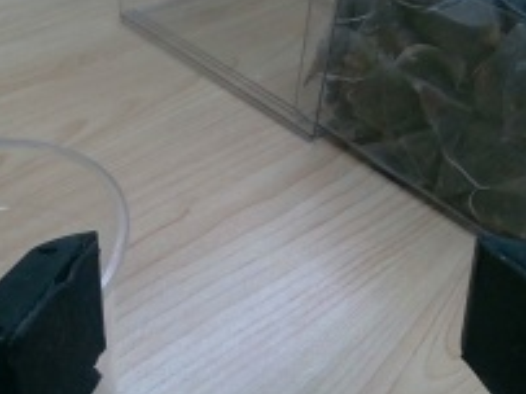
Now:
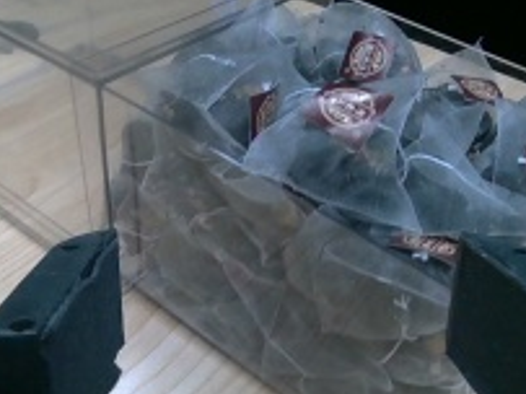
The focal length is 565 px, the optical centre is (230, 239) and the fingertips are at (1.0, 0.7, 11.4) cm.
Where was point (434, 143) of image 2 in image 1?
out of view
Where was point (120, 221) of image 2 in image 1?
[326, 71]
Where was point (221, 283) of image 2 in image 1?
[413, 114]
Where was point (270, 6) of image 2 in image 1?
out of view
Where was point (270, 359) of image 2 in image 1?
[446, 179]
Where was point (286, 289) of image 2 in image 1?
[471, 113]
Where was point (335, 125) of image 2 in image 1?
out of view
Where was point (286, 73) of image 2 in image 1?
out of view
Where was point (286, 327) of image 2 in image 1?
[465, 148]
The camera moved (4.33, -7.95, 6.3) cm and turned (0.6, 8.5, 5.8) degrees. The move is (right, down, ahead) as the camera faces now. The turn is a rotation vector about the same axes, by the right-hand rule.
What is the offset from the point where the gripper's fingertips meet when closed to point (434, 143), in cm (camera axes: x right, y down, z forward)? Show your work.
Same point in image 1: out of view, so can't triangulate
Depth ≈ 18.4 cm
Right of the camera = (x − centre x) × depth ÷ focal length = (434 − 230) × 18.4 ÷ 565 = 6.6 cm
Down from the camera = (y − centre y) × depth ÷ focal length = (143 − 239) × 18.4 ÷ 565 = -3.1 cm
Offset = (right, down, depth) − fingertips = (6.6, -3.1, 18.4) − (1.0, 0.7, 11.4) = (5.6, -3.8, 7.0) cm
Between the fingers? no
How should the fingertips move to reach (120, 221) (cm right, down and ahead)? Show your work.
Same point in image 1: (326, 71)
Lens distortion: small
With the camera's turn undone = (326, 71) rotated by (-0.6, -8.5, -5.8) degrees = (224, 75)
Disparity in y = 75 − 221 = -146 px
Pixels from centre = 75 − 239 = -164 px
Depth = (focal length × move down − pixels from centre × move ahead) ÷ disparity = (565 × (-7.95) − (-164) × 6.3) ÷ (-146) = (-4491.75 − (-1033.2)) ÷ (-146) = -3458.55 ÷ (-146) = 23.7 cm
Right of the camera = (x − centre x) × depth ÷ focal length = (120 − 230) × 23.7 ÷ 565 = -4.6 cm
Down from the camera = (y − centre y) × depth ÷ focal length = (221 − 239) × 23.7 ÷ 565 = -0.8 cm
Offset = (right, down, depth) − fingertips = (-4.6, -0.8, 23.7) − (1.0, 0.7, 11.4) = (-5.6, -1.5, 12.3) cm
Between the fingers? no
